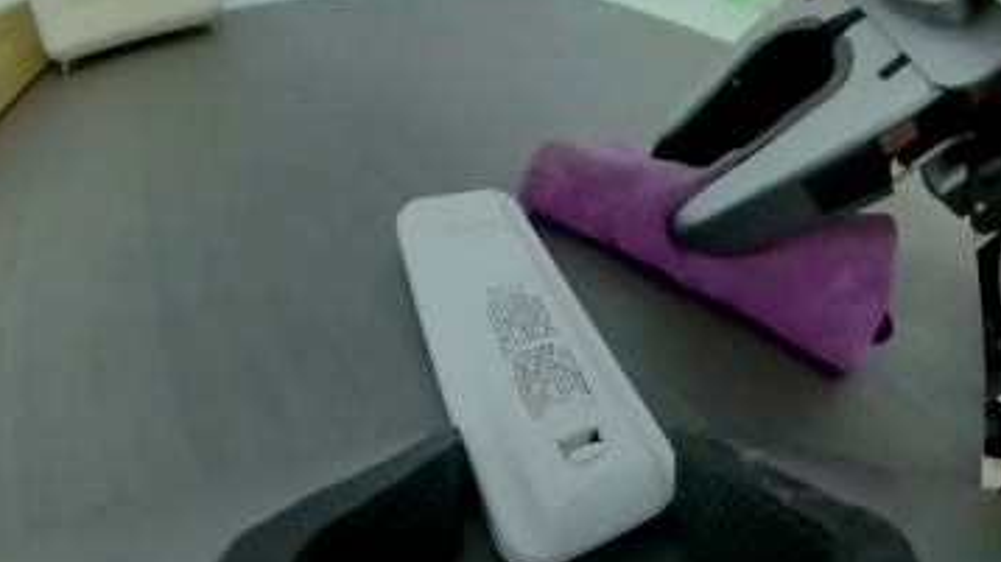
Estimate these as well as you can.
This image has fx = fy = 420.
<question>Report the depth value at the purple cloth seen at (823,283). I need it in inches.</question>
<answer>5</answer>
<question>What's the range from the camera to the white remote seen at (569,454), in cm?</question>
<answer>9</answer>
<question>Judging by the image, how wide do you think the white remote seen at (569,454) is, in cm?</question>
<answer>4</answer>
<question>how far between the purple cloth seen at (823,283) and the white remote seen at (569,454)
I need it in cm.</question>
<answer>11</answer>
